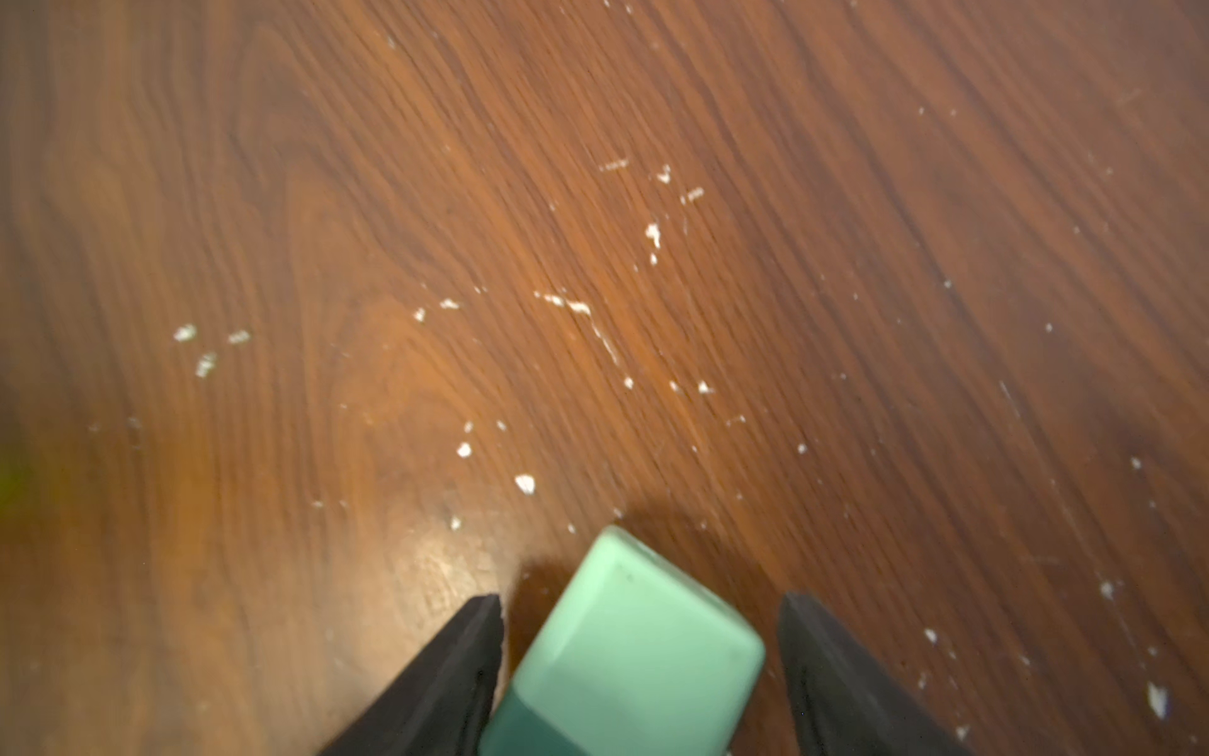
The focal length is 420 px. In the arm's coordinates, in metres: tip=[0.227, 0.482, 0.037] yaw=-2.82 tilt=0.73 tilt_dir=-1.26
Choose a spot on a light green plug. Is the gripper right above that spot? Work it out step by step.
Light green plug: pixel (628, 647)
Spot straight below the gripper: (620, 621)
Offset right in the image ≈ 0.002 m
Offset up in the image ≈ -0.001 m
Image right, in the arm's axes = (cos(yaw), sin(yaw)) = (cos(-2.82), sin(-2.82)) = (-0.949, -0.316)
Image up, in the arm's axes = (-sin(yaw), cos(yaw)) = (0.316, -0.949)
Move = offset right × image right + offset up × image up = 0.002 × (-0.949, -0.316) + (-0.001) × (0.316, -0.949) = (-0.002, 0.000) m
Goal = tip + move = (0.227, 0.482) + (-0.002, 0.000) = (0.225, 0.482) m
Distance to move = √((-0.002)² + 0.000²) = 0.002 m
Lined up (within 0.02 m)? 0.002 < 0.02, so yes
